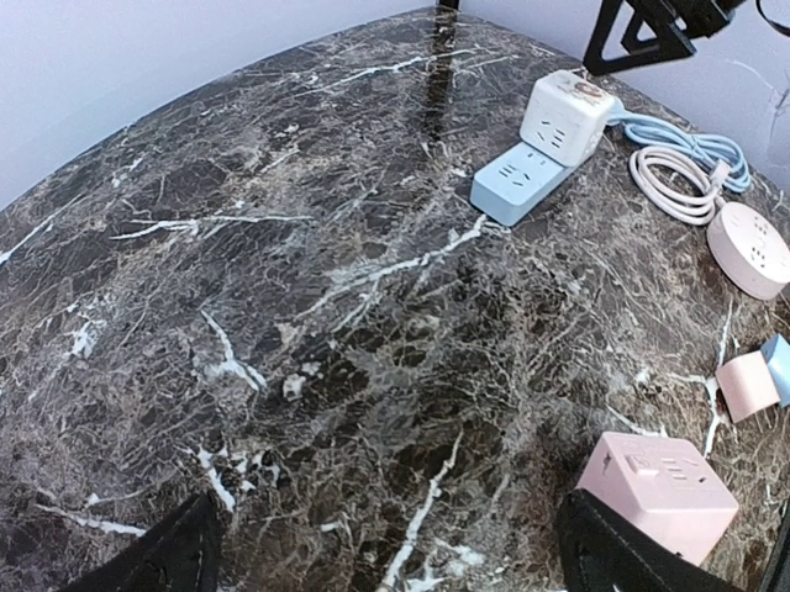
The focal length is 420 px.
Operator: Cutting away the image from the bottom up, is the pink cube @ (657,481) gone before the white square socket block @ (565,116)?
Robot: Yes.
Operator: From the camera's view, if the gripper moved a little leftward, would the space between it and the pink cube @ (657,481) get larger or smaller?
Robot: Larger.
